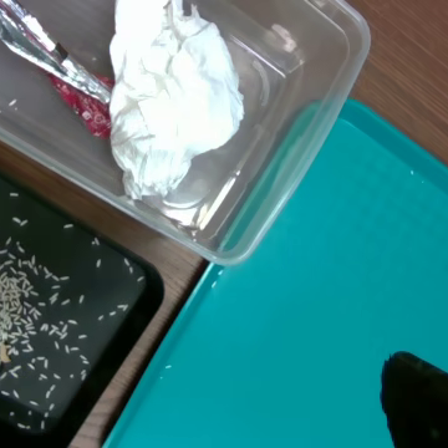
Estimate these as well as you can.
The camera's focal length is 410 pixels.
What's the along-axis gap between the gripper tips and the teal tray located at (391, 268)? (in mm)
262 millimeters

Find the offset of the white tissue from the fingertip point, expressed in the gripper frame. (in mm)
Left by 10 millimeters, then up by 26 millimeters, then forward by 233 millimeters

hmm, the teal tray... left of my hand or right?
Right

